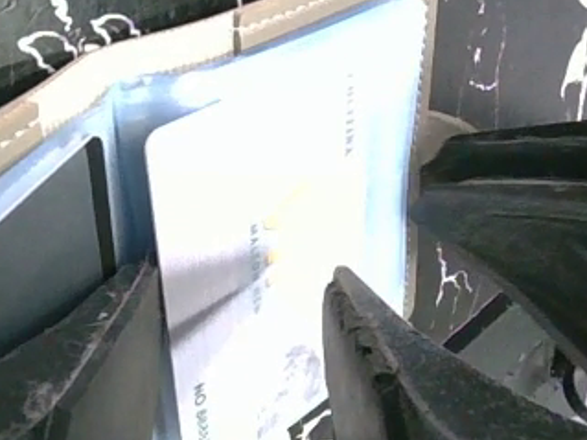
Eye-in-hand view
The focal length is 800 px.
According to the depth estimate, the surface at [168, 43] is 0.135 m from the camera.
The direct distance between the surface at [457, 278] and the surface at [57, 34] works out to 0.176 m.
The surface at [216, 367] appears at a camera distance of 0.166 m.
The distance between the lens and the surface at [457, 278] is 0.264 m.
